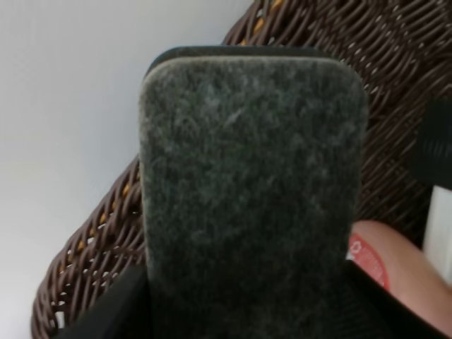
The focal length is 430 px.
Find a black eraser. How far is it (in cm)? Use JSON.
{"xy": [251, 191], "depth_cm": 10.2}
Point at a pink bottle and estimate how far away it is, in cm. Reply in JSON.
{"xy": [395, 264], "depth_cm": 17.8}
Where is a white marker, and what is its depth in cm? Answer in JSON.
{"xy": [439, 229], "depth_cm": 19.1}
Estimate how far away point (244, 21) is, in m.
0.176
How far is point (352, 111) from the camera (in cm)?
9.7
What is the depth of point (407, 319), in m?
0.086
